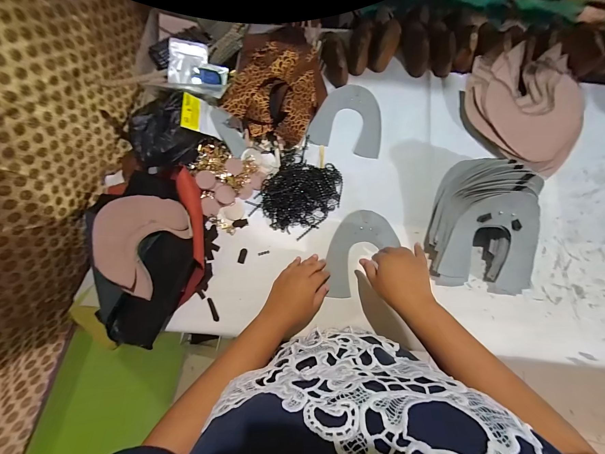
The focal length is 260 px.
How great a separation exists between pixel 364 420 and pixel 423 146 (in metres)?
0.519

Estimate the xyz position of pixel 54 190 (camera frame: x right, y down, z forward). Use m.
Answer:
(-0.407, -0.060, 0.424)

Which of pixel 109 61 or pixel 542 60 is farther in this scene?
pixel 542 60

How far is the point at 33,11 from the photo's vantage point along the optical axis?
35.1 cm

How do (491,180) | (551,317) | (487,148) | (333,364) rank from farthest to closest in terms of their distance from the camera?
(487,148)
(551,317)
(491,180)
(333,364)

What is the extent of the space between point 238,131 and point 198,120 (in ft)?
0.239

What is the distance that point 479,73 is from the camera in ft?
1.736

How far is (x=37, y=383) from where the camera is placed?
48.5 centimetres

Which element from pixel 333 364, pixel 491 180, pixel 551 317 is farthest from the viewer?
pixel 551 317

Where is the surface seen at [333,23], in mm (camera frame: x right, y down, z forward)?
(75, -496, 629)

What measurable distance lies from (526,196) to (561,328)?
9.85 inches

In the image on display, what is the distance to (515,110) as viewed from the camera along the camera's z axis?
0.492 m

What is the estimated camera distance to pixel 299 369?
24.0 centimetres

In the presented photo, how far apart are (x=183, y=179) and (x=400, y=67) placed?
1.733 feet

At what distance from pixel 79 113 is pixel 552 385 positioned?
1.840m

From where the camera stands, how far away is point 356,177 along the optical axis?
518mm

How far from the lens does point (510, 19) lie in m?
0.799

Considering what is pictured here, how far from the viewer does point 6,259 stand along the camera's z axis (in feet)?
1.220

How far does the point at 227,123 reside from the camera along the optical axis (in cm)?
52.1

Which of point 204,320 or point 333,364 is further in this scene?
point 204,320

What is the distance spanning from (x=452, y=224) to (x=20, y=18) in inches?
26.99

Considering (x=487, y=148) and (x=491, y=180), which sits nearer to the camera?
(x=491, y=180)

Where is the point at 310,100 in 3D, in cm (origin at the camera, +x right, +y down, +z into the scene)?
(1.4, -24.0, 49.1)
